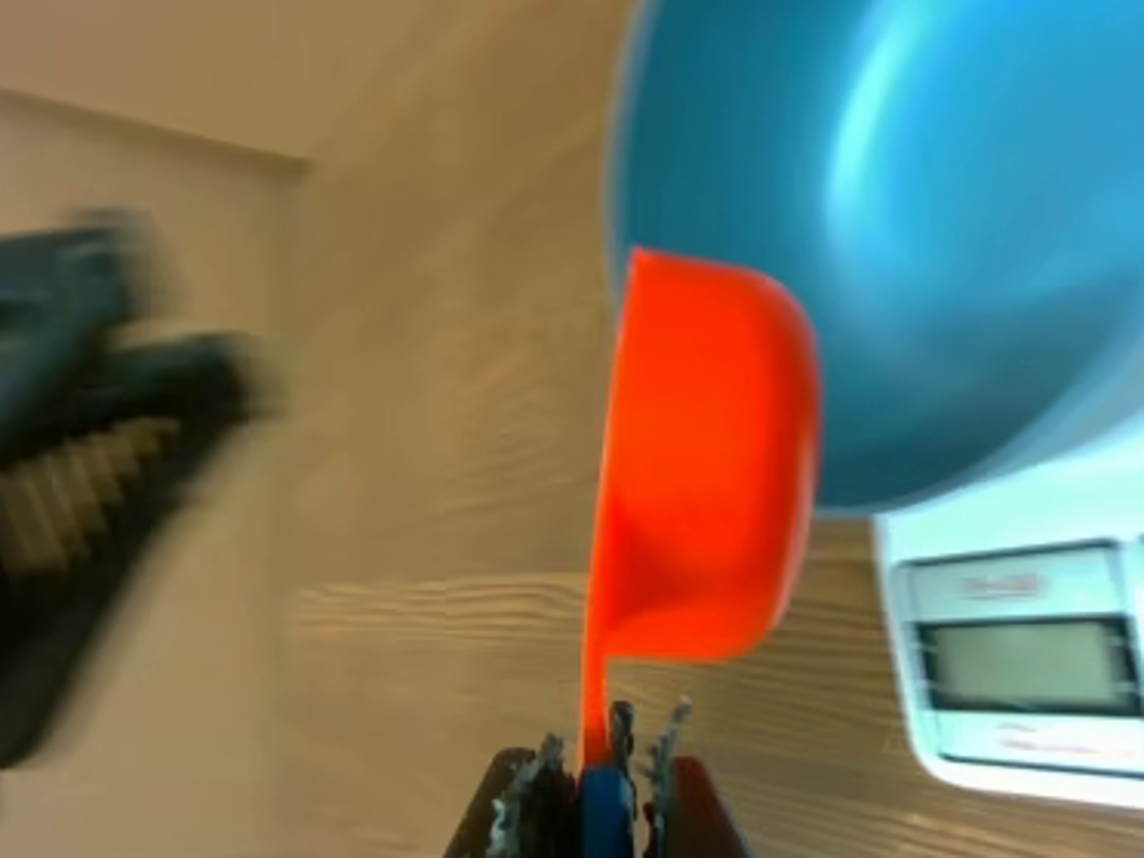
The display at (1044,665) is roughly 2.1 cm across.
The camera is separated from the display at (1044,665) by 24.6 cm.
